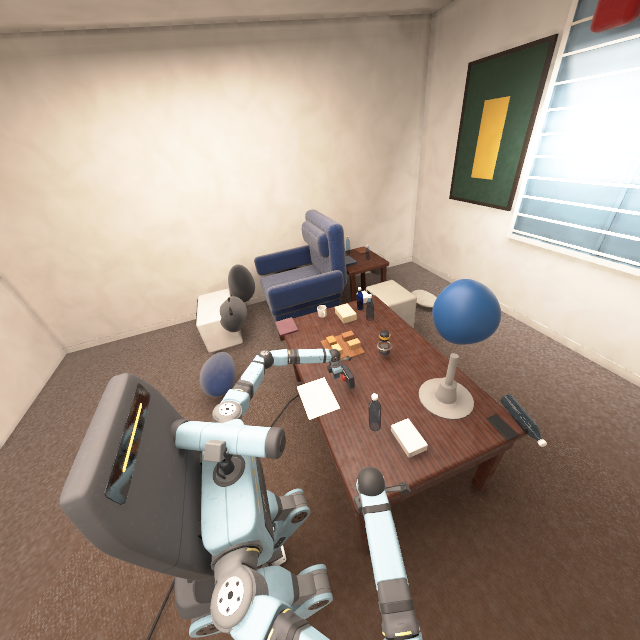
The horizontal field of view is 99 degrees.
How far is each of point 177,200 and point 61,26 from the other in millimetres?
1518

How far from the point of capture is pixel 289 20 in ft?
9.28

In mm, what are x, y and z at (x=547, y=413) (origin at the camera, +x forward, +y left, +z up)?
(2226, -1870, -769)

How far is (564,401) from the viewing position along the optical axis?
2.30 m

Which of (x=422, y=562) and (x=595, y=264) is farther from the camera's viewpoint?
(x=595, y=264)

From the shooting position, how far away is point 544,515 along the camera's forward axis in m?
1.68

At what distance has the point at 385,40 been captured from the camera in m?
3.18

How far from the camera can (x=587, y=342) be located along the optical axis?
8.582ft

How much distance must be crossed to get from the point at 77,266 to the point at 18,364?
124.6 centimetres

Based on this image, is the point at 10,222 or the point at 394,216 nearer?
the point at 10,222

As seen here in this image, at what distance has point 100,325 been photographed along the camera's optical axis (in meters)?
3.74

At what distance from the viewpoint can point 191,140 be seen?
10.029 feet

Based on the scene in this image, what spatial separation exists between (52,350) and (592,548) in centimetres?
549.0

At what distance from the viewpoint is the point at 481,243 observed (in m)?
3.43

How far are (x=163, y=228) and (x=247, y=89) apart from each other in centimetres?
186.4

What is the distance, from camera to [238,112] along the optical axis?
3.07 m

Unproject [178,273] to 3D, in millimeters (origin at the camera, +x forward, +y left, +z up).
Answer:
(3728, 1948, 640)

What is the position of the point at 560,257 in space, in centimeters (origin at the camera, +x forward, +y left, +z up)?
(263.1, -233.6, 60.7)

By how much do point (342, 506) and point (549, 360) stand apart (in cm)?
243.4

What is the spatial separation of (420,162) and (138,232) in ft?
13.16

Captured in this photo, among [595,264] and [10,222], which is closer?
[595,264]

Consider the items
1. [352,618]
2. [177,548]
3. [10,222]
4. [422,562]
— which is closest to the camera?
[177,548]

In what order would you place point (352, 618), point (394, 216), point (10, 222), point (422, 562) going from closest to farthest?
point (352, 618)
point (422, 562)
point (10, 222)
point (394, 216)
